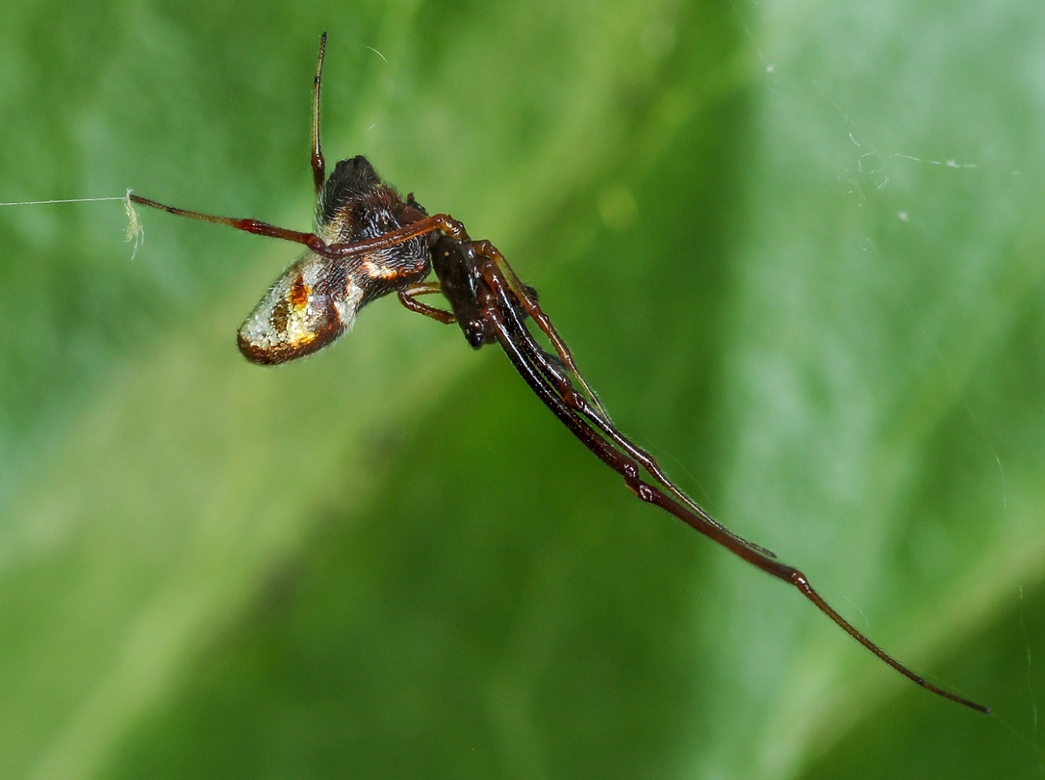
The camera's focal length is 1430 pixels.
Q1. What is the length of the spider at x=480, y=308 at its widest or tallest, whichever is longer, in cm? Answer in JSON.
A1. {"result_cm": 1.2}

